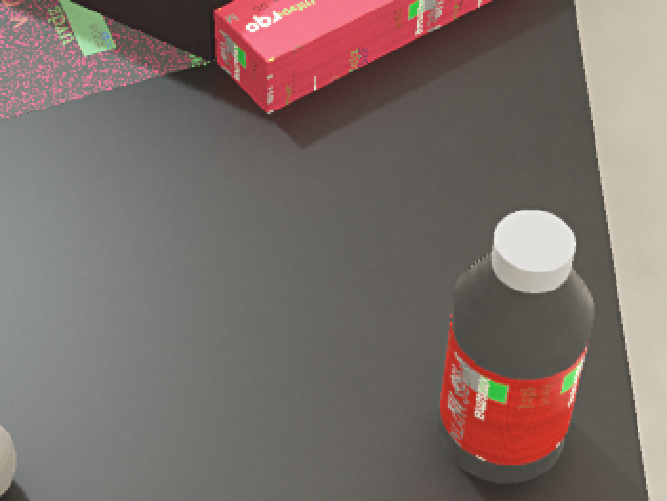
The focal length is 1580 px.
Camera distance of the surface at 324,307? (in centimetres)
~74.0cm
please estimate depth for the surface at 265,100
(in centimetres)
~81.0cm
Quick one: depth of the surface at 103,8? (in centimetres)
~85.8cm
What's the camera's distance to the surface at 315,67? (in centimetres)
~81.5cm
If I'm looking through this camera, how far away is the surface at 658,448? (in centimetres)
~163.4cm
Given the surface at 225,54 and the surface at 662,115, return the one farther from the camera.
the surface at 662,115
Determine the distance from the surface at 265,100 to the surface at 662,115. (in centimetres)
~120.4cm
